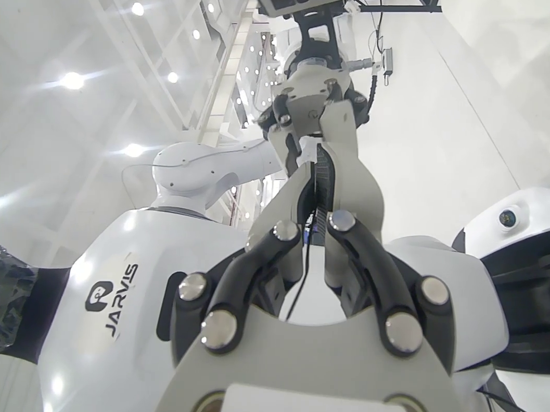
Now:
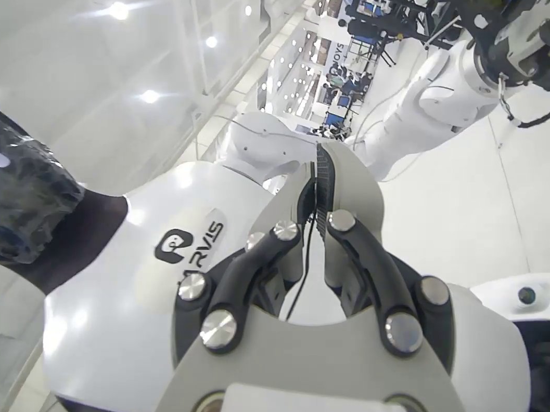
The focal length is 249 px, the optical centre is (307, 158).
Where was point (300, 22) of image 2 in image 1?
[250, 27]
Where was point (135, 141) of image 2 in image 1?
[134, 194]
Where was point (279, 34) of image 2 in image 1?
[235, 46]
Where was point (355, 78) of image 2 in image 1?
hidden
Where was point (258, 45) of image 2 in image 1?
[219, 64]
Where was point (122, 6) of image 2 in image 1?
[75, 76]
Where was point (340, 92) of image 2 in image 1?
hidden
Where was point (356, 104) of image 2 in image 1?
hidden
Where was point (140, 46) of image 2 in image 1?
[106, 105]
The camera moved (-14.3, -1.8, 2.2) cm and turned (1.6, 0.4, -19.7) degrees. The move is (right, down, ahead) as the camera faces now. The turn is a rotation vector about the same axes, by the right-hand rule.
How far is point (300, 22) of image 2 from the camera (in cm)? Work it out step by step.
Match in image 1: (250, 27)
Lens distortion: small
Corrected for the turn = (250, 27) rotated by (-1.6, -0.4, 19.7) degrees = (295, 24)
Shift in x = 295 - 300 = -5 px, too small to triangulate
Depth by eye ≈ 655.4 cm
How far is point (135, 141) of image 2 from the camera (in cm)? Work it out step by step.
Match in image 1: (134, 194)
Lens distortion: too large to triangulate
Depth by eye ≈ 409.1 cm
